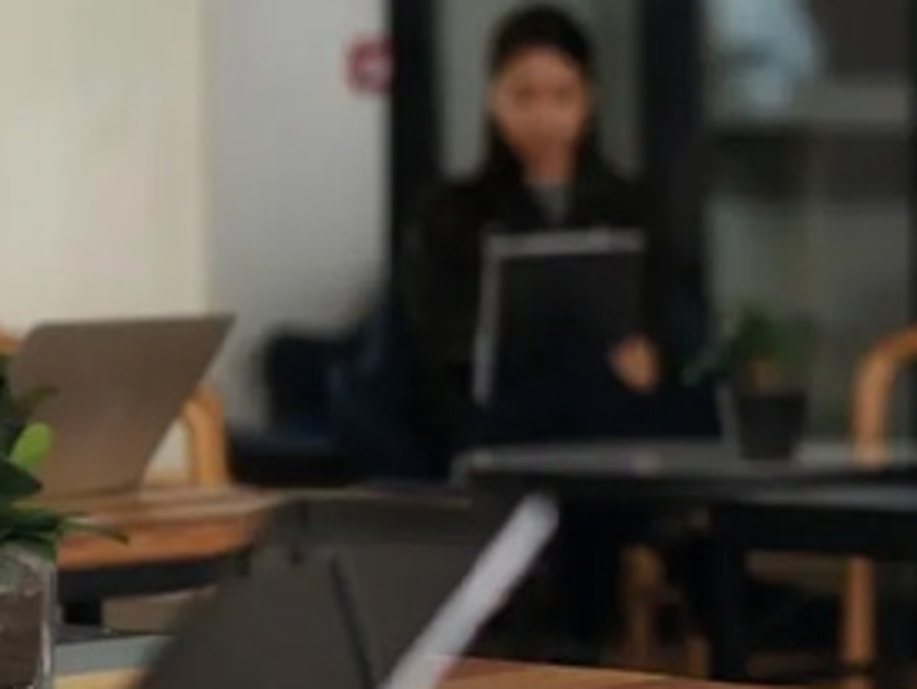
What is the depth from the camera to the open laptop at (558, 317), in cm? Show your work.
Opposite edges: (490, 237), (490, 405)
Physical span across the line of sight ≈ 25.0 cm
Span in the image = 405 - 237 = 168 px
Focal length ≈ 3980 px
Distance from the camera = focal length · physical span / span in the image = 3980 · 25.0 / 168 = 592.3 cm
